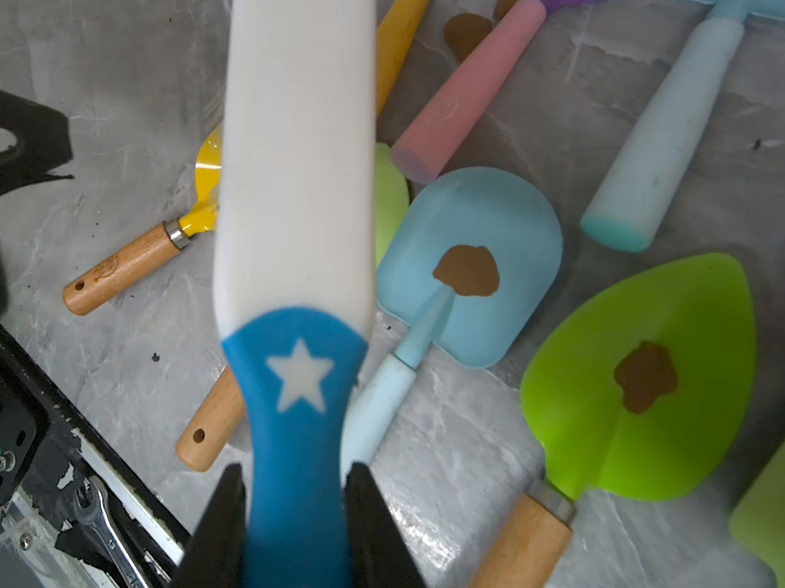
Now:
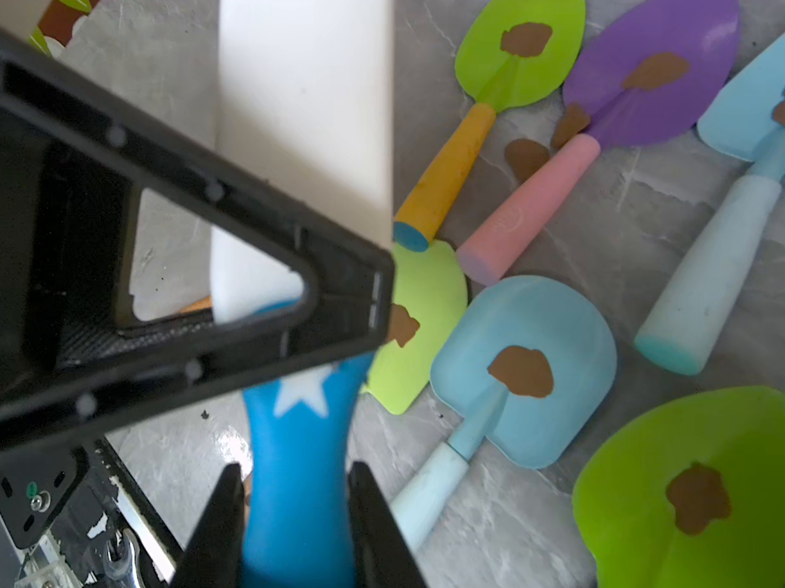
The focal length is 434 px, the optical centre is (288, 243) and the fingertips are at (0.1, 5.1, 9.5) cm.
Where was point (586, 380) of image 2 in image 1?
[532, 271]
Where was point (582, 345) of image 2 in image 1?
[528, 235]
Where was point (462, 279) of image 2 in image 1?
[402, 181]
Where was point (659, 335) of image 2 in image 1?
[606, 213]
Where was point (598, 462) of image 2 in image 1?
[546, 353]
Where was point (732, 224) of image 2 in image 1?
[688, 79]
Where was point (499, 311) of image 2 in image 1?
[441, 210]
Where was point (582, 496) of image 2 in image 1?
[531, 389]
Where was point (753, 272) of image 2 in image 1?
[709, 131]
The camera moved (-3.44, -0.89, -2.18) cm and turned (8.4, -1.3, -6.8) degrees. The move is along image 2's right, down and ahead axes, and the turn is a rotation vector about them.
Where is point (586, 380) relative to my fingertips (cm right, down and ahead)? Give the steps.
Same point in image 1: (532, 271)
Lens distortion: small
Corrected for the turn = (532, 271) rotated by (-8.4, 1.3, 6.8) degrees = (543, 367)
Disparity in x = 543 − 586 = -43 px
Pixels from centre = 543 − 288 = 255 px
Depth = (focal length × move right − pixels from centre × move ahead) ÷ disparity = (434 × (-3.44) − 255 × (-2.18)) ÷ (-43) = (-1492.96 − (-555.9)) ÷ (-43) = -937.06 ÷ (-43) = 21.8 cm
Right of the camera ≈ 15.0 cm
Down from the camera ≈ 6.4 cm
From the fingertips = (right, down, depth) − fingertips = (15.0, 6.4, 21.8) − (0.1, 5.1, 9.5) = (14.9, 1.3, 12.3) cm
If I closed now, would that point be between the fingertips? no
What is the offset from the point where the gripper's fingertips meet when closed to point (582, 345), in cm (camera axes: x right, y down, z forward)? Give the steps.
Same point in image 1: (528, 235)
Lens distortion: small
Corrected for the turn = (528, 235) rotated by (-8.4, 1.3, 6.8) degrees = (540, 329)
Disparity in x = 540 − 582 = -42 px
Pixels from centre = 540 − 288 = 252 px
Depth = (focal length × move right − pixels from centre × move ahead) ÷ disparity = (434 × (-3.44) − 252 × (-2.18)) ÷ (-42) = (-1492.96 − (-549.36)) ÷ (-42) = -943.6 ÷ (-42) = 22.5 cm
Right of the camera ≈ 15.3 cm
Down from the camera ≈ 4.9 cm
From the fingertips = (right, down, depth) − fingertips = (15.3, 4.9, 22.5) − (0.1, 5.1, 9.5) = (15.2, -0.2, 13.0) cm
If I closed now, would that point be between the fingertips? no
